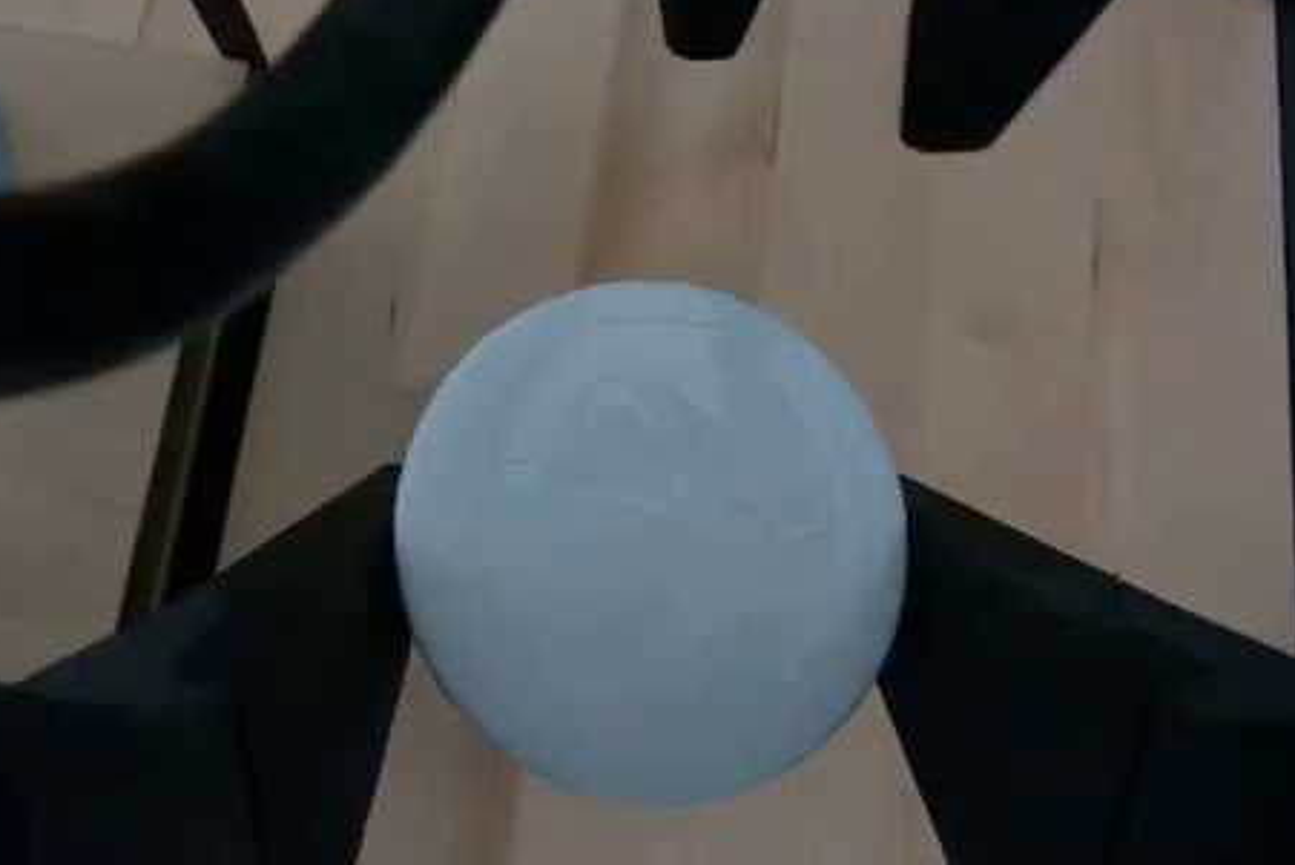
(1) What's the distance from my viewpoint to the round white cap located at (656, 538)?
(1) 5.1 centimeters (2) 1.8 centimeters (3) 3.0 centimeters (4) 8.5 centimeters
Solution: (4)
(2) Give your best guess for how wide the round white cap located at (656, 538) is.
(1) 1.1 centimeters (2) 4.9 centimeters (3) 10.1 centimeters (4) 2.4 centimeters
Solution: (2)
